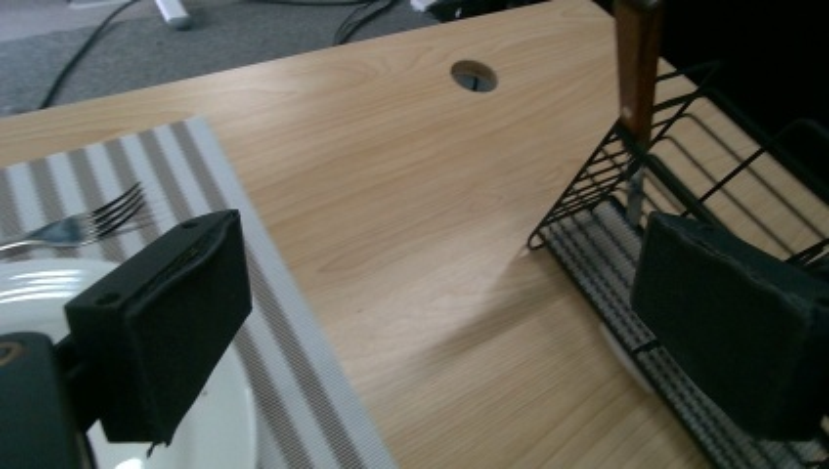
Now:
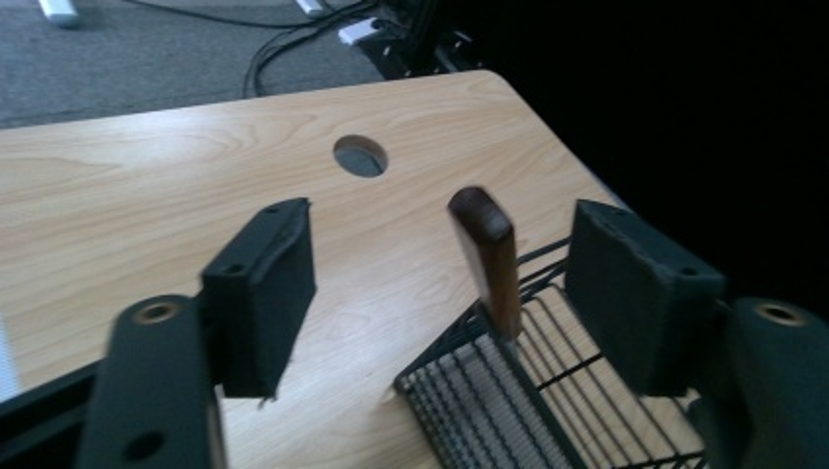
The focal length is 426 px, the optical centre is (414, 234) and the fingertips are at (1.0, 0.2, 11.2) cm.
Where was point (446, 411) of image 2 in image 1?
[577, 262]
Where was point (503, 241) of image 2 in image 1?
[657, 11]
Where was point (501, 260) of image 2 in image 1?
[654, 29]
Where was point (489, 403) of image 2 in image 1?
[612, 259]
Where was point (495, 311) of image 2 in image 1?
[637, 117]
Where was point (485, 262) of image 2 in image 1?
[642, 35]
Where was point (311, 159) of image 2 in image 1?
[434, 80]
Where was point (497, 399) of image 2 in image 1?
[619, 257]
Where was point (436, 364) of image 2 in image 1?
[559, 225]
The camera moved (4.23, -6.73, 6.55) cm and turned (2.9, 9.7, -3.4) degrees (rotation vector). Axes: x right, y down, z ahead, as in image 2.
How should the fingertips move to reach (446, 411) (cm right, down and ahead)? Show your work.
Same point in image 1: (577, 262)
Lens distortion: small
Corrected for the turn = (577, 262) rotated by (-2.9, -9.7, 3.4) degrees = (497, 289)
Parallax in y = 289 - 411 = -122 px
Pixels from centre = 289 - 234 = 55 px
Depth = (focal length * move down - pixels from centre * move ahead) / parallax = (426 * (-6.73) - 55 * 6.55) / (-122) = (-2866.98 - 360.25) / (-122) = -3227.23 / (-122) = 26.5 cm
Right of the camera = (x - centre x) * depth / focal length = (446 - 414) * 26.5 / 426 = 2.0 cm
Down from the camera = (y - centre y) * depth / focal length = (411 - 234) * 26.5 / 426 = 11.0 cm
Offset = (right, down, depth) - fingertips = (2.0, 11.0, 26.5) - (1.0, 0.2, 11.2) = (1.0, 10.8, 15.3) cm
Between the fingers? no
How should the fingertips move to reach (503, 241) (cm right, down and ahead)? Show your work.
Same point in image 1: (657, 11)
Lens distortion: small
Corrected for the turn = (657, 11) rotated by (-2.9, -9.7, 3.4) degrees = (575, 65)
Parallax in y = 65 - 241 = -176 px
Pixels from centre = 65 - 234 = -169 px
Depth = (focal length * move down - pixels from centre * move ahead) / parallax = (426 * (-6.73) - (-169) * 6.55) / (-176) = (-2866.98 - (-1106.95)) / (-176) = -1760.03 / (-176) = 10.0 cm
Right of the camera = (x - centre x) * depth / focal length = (503 - 414) * 10.0 / 426 = 2.1 cm
Down from the camera = (y - centre y) * depth / focal length = (241 - 234) * 10.0 / 426 = 0.2 cm
Offset = (right, down, depth) - fingertips = (2.1, 0.2, 10.0) - (1.0, 0.2, 11.2) = (1.1, 0.0, -1.2) cm
Between the fingers? yes
